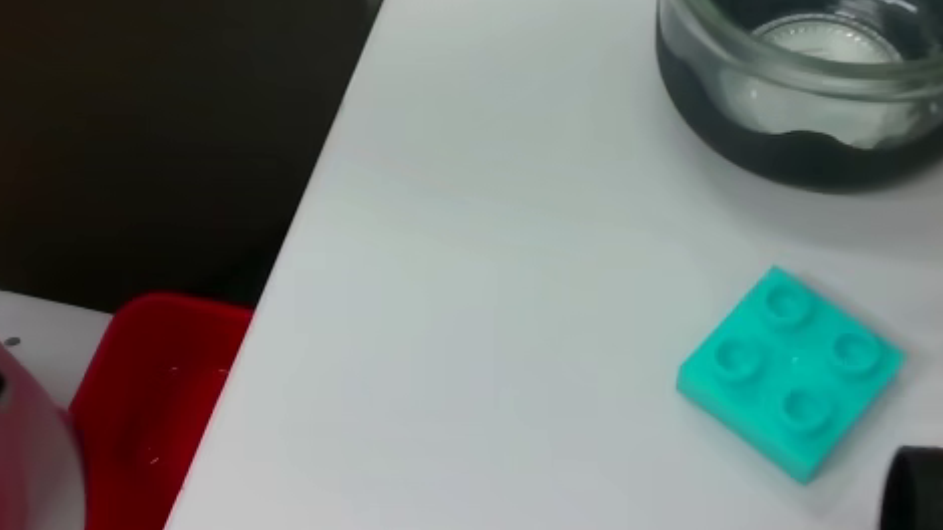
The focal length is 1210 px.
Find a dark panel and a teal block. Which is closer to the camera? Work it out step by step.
Dark panel: pixel (111, 19), depth ≈ 83.2 cm
Teal block: pixel (791, 368), depth ≈ 23.3 cm
Depths: 23.3 < 83.2
Closer: teal block
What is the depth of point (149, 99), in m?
0.905
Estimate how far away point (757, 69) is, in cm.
23.3
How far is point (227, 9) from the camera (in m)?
0.901
